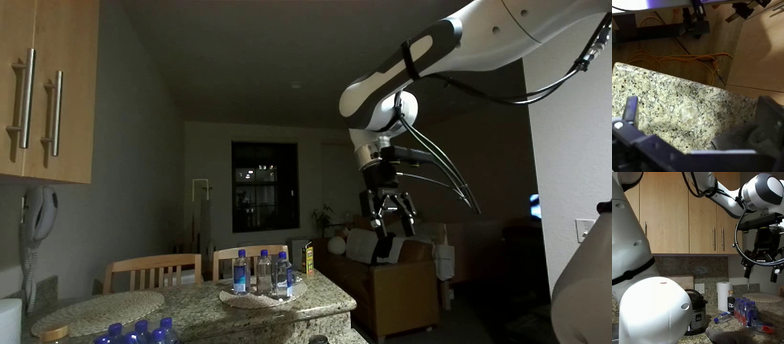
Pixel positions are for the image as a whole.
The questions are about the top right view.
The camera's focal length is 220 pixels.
1. Which of these is closer to the viewer: the grey towel at (731, 138) or the surface at (754, 36)?
the grey towel at (731, 138)
2. Checking: how far is the surface at (733, 44) from my camera right now?
approximately 154.1 centimeters
3. please estimate depth for the surface at (725, 59)
approximately 152.4 centimeters
4. At what distance from the camera does the surface at (684, 99) appear?
approximately 59.9 centimeters
5. The surface at (754, 36) is how far from the grey towel at (731, 138)?
approximately 78.5 centimeters
6. How far off is the surface at (675, 47) from whoever took this picture?
approximately 144.3 centimeters
